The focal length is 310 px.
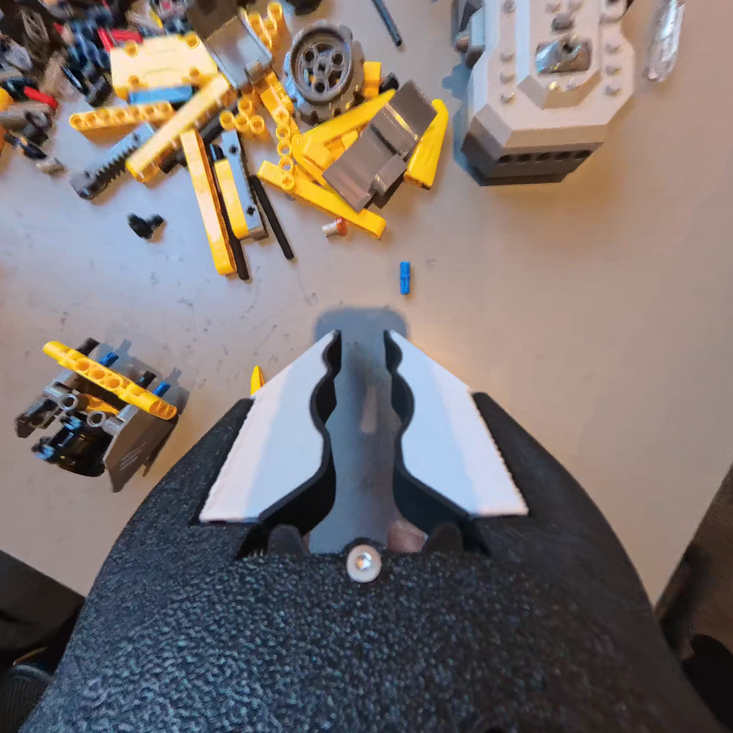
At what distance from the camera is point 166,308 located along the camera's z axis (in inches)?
6.63

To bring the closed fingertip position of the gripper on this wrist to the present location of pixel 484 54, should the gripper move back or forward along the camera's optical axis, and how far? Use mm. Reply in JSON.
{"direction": "back", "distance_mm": 26}

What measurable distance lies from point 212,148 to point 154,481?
18.0 centimetres

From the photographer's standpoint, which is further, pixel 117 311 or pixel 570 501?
pixel 117 311

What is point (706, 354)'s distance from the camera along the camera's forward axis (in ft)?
0.497

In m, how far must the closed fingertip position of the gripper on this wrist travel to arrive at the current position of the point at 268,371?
0.057

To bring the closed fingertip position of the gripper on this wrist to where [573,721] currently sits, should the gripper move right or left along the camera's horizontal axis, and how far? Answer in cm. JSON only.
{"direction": "right", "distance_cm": 2.5}

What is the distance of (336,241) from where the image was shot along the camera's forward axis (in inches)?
6.40

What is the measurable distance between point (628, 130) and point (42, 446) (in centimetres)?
31.8

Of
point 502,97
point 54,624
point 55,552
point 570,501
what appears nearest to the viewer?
point 570,501

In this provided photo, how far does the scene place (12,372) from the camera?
0.570 feet

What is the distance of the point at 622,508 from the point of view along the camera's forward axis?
0.507 feet

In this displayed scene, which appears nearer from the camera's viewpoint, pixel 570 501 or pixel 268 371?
pixel 570 501

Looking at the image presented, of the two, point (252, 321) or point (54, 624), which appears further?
point (54, 624)

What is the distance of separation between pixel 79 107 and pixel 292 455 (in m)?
0.235

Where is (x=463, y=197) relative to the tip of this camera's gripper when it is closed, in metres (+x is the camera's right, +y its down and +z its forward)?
(0.050, -0.073, 0.005)

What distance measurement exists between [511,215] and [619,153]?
6.0cm

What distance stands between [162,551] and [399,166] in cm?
16.7

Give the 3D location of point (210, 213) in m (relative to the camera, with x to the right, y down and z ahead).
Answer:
(-0.079, -0.078, 0.156)

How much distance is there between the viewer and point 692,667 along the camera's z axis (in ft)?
1.478

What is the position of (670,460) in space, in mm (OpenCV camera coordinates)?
(151, 47, 153)

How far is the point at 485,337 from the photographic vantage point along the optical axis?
15.9cm

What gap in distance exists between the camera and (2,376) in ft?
0.571

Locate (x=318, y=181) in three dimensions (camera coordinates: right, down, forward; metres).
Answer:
(-0.024, -0.093, 0.155)

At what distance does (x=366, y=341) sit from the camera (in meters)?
0.162

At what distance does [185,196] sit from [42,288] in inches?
3.82

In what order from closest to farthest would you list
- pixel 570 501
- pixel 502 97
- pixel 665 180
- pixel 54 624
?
pixel 570 501, pixel 502 97, pixel 665 180, pixel 54 624
